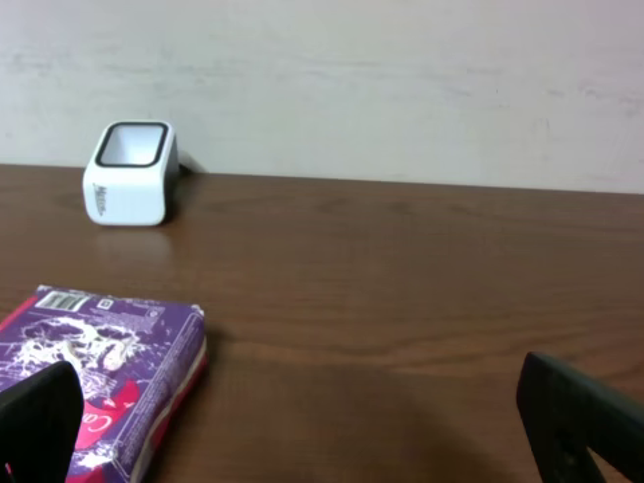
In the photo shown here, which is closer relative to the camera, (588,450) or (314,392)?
(588,450)

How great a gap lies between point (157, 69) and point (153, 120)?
0.068m

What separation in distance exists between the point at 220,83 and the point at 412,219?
0.296 metres

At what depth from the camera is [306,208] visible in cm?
52.7

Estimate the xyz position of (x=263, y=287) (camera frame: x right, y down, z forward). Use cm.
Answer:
(-5.3, 4.2, 39.2)

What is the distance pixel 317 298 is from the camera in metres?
0.383

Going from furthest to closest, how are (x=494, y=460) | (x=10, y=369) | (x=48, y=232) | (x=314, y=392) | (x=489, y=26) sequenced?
(x=489, y=26) > (x=48, y=232) > (x=314, y=392) > (x=494, y=460) > (x=10, y=369)

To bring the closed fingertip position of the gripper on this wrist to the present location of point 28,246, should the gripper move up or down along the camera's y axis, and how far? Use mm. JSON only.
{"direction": "up", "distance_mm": 30}

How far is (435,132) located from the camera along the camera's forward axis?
1.891 ft

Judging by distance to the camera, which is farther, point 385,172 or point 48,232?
point 385,172

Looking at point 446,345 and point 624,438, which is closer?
point 624,438

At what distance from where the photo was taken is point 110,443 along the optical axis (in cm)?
19.5

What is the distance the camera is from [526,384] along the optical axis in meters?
0.096

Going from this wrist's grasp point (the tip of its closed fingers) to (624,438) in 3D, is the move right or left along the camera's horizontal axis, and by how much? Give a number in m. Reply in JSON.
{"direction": "right", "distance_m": 0.053}

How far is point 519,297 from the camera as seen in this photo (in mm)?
398

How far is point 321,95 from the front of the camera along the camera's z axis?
555mm

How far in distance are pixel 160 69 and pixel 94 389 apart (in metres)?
0.449

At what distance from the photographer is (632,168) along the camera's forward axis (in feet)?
1.967

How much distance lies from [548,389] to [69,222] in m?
0.514

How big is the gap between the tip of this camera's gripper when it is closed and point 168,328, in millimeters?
190

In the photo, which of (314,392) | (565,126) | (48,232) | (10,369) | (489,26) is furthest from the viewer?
(565,126)

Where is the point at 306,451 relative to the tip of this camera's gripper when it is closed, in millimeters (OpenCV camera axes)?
(-2, 90, 164)

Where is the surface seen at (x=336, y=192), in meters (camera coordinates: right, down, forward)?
(0.017, -0.064, 0.572)

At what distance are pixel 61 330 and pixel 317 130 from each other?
41.4 centimetres

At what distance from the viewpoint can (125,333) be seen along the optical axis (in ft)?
0.825

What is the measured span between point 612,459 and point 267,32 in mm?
542

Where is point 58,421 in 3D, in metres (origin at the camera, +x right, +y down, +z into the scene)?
(-0.051, 0.035, 0.080)
